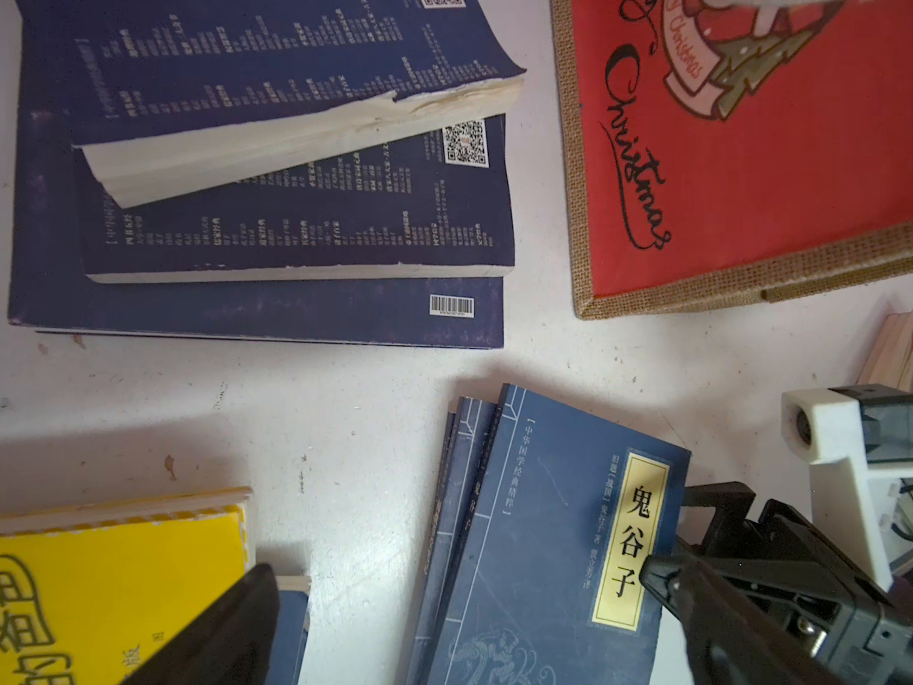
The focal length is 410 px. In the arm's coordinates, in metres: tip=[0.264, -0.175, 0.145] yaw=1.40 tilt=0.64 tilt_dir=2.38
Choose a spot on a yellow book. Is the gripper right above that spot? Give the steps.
Yellow book: at (47, 597)
Going straight down, the gripper lands at: (379, 471)
Error right in the image ≈ -0.118 m
Error up in the image ≈ -0.023 m
Image right, in the arm's axes = (cos(yaw), sin(yaw)) = (cos(1.40), sin(1.40)) = (0.170, 0.985)
Image up, in the arm's axes = (-sin(yaw), cos(yaw)) = (-0.985, 0.170)
Move = error right · image right + error up · image up = -0.118 · (0.170, 0.985) + (-0.023) · (-0.985, 0.170) = (0.003, -0.120) m
Target = tip + move = (0.264, -0.175) + (0.003, -0.120) = (0.267, -0.295) m
Length of the move = √(0.003² + (-0.120)²) = 0.120 m
Lined up (within 0.02 m)? 0.120 ≥ 0.02, so no
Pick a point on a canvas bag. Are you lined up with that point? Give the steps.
Canvas bag: at (802, 157)
Going straight down, the gripper lands at: (379, 471)
Error right in the image ≈ 0.144 m
Error up in the image ≈ 0.127 m
Image right, in the arm's axes = (cos(yaw), sin(yaw)) = (cos(1.40), sin(1.40)) = (0.170, 0.985)
Image up, in the arm's axes = (-sin(yaw), cos(yaw)) = (-0.985, 0.170)
Move = error right · image right + error up · image up = 0.144 · (0.170, 0.985) + 0.127 · (-0.985, 0.170) = (-0.101, 0.163) m
Target = tip + move = (0.264, -0.175) + (-0.101, 0.163) = (0.163, -0.012) m
Length of the move = √((-0.101)² + 0.163²) = 0.192 m
Lined up (within 0.02 m)? 0.192 ≥ 0.02, so no
